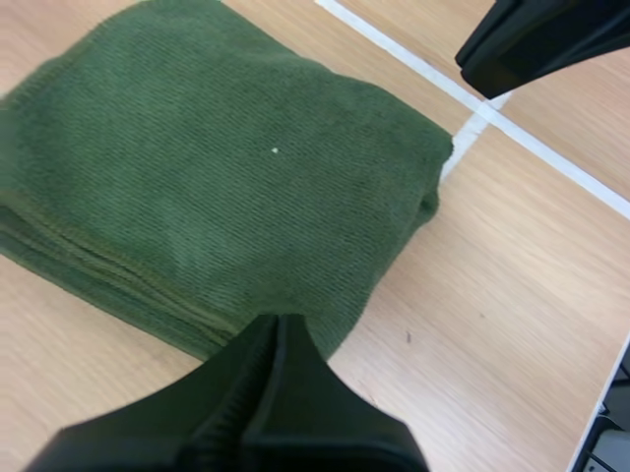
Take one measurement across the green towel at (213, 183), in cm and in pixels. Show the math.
Physical size ≈ 19.2 cm
Endpoints: (24, 82), (383, 274)
Size in the image = √((383 − 24)² + (274 − 82)²) = 407 px
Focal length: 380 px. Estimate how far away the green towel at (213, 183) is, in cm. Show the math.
Depth = focal length × physical size ÷ size in the image = 380 × 19.2 ÷ 407 = 17.9 cm
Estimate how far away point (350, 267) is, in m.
0.172
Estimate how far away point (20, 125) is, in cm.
17.3
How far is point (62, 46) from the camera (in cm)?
24.4
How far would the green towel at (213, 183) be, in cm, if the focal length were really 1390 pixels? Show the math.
Depth = focal length × physical size ÷ size in the image = 1390 × 19.2 ÷ 407 = 65.6 cm
